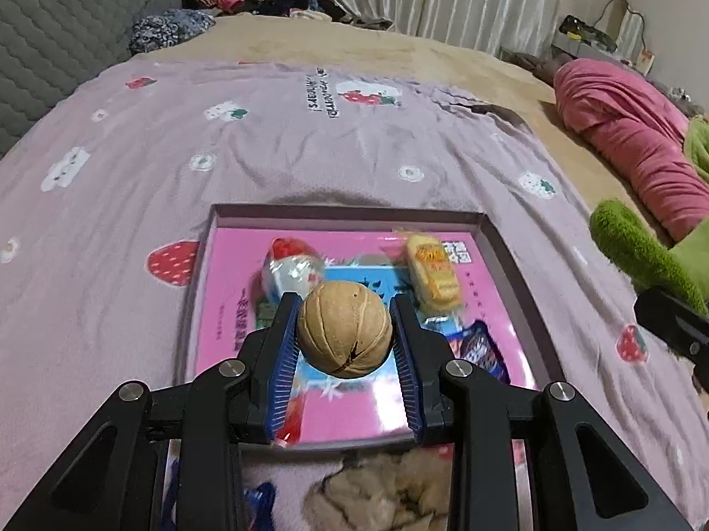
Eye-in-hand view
In the photo, does the blue wrapper lie right or left of the tan ball?
right
I need the tray seen at (512, 275) at the beige scrunchie. Do I move it left or right in the picture?
left
In the image, to move the tray seen at (512, 275) to the beige scrunchie, is the direction down or up?
down
Toward the beige scrunchie in the image: is the yellow packet moved up or down?
down
If the robot picked up the tray seen at (512, 275) and set it down at the tan ball, would the object move farther from the camera or closer to the camera?
closer
